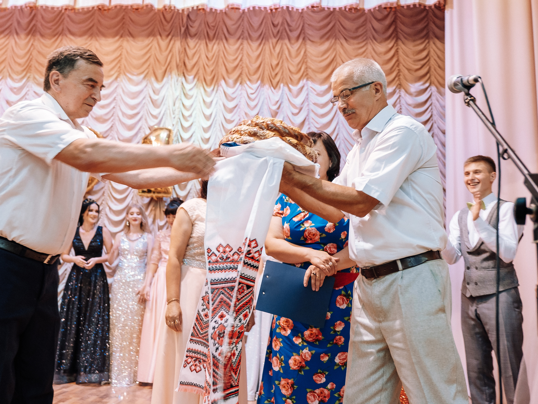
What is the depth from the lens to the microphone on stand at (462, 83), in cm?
147.2
